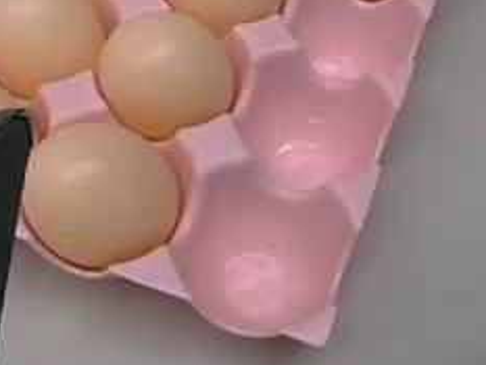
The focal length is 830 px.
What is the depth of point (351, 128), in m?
0.255
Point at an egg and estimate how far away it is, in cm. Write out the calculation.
Location: (103, 192)
Edge pixels: (76, 126), (121, 262)
Span in pixels = √((121 − 76)² + (262 − 126)²) = 143 px
Actual span ≈ 3.7 cm
Distance = focal length × actual span ÷ span in pixels = 830 × 3.7 ÷ 143 = 21.5 cm
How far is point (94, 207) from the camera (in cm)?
20.2
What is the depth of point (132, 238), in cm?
20.7
